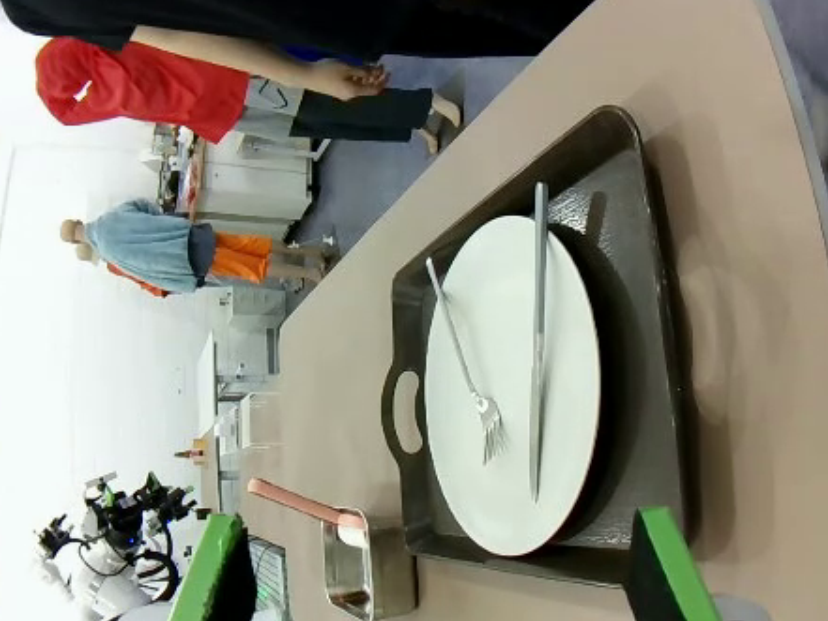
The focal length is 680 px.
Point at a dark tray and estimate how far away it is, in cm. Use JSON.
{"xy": [605, 209], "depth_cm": 44.0}
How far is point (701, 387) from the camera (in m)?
0.363
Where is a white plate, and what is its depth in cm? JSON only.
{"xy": [492, 274], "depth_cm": 54.3}
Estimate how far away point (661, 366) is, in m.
0.389
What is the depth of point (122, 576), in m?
1.154
